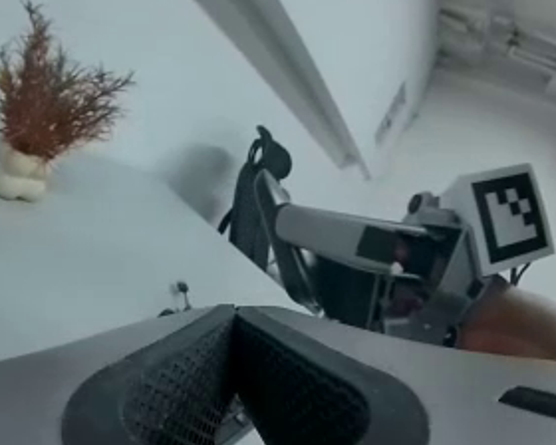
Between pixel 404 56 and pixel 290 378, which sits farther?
pixel 404 56

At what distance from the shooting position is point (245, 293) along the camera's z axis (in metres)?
0.641

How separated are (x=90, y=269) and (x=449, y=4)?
3.087 metres

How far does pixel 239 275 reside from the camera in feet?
2.310

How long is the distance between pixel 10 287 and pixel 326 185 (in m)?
2.403

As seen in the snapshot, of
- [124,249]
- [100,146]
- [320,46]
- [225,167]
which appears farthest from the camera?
[225,167]

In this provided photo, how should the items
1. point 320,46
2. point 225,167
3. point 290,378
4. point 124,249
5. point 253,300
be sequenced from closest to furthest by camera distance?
point 290,378 < point 124,249 < point 253,300 < point 320,46 < point 225,167

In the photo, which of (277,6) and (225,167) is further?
(225,167)

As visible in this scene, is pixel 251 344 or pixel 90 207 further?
pixel 90 207

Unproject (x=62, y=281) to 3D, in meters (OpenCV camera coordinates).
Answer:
(-0.255, 0.082, 0.310)

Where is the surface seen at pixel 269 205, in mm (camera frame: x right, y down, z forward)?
(-6, -11, 207)

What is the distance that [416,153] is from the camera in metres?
2.995

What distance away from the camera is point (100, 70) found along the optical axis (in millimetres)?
635

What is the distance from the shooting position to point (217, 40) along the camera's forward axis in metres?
0.876

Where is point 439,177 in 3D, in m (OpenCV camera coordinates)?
(1.629, -0.397, 2.886)

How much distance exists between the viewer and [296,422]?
3.33 inches

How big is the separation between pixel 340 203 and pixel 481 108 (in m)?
1.809

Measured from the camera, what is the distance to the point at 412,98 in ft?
8.853

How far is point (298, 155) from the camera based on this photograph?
182.8 cm

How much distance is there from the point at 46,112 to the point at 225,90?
821mm

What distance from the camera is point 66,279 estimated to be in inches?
12.56

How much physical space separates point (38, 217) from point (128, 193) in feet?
1.109
